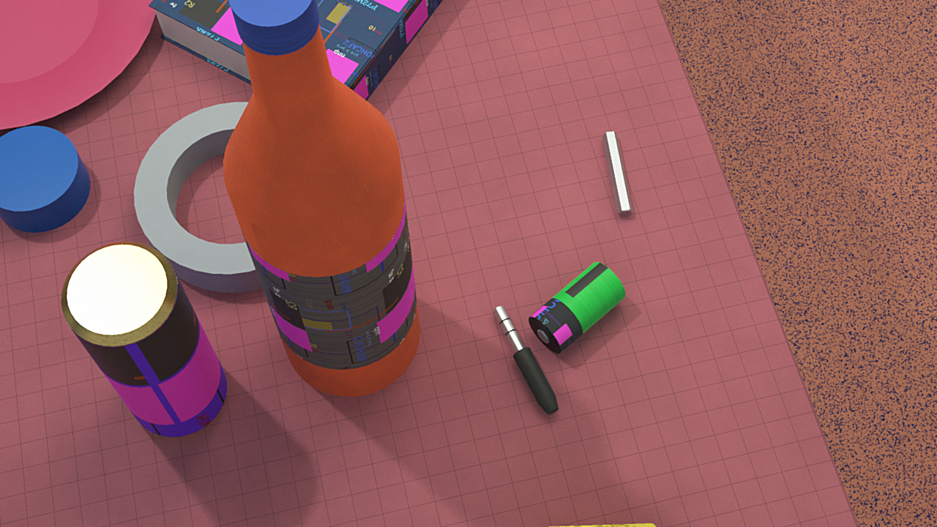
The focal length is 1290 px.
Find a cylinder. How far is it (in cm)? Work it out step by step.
Location: (40, 179)
Opposite edges: (45, 126), (45, 231)
Size in pixels = 231 − 126 = 105 px
True size ≈ 6.1 cm
Distance from the camera = focal length × true size ÷ size in pixels = 1290 × 6.1 ÷ 105 = 74.9 cm
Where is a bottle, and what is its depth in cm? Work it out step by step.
Location: (321, 207)
Opposite edges: (233, 205), (403, 184)
Size in pixels = √((403 − 233)² + (205 − 184)²) = 171 px
True size ≈ 7.3 cm
Distance from the camera = focal length × true size ÷ size in pixels = 1290 × 7.3 ÷ 171 = 55.1 cm
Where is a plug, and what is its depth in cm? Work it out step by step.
Location: (528, 365)
Opposite edges: (497, 306), (553, 412)
Size in pixels = √((553 − 497)² + (412 − 306)²) = 120 px
True size ≈ 6.8 cm
Distance from the camera = focal length × true size ÷ size in pixels = 1290 × 6.8 ÷ 120 = 73.1 cm
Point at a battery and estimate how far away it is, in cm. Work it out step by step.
Location: (577, 307)
Opposite edges: (539, 339), (615, 274)
Size in pixels = √((615 − 539)² + (339 − 274)²) = 100 px
True size ≈ 5.5 cm
Distance from the camera = focal length × true size ÷ size in pixels = 1290 × 5.5 ÷ 100 = 71.0 cm
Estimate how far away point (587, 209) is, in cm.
75.6
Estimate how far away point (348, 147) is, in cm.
52.1
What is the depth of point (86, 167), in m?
0.771
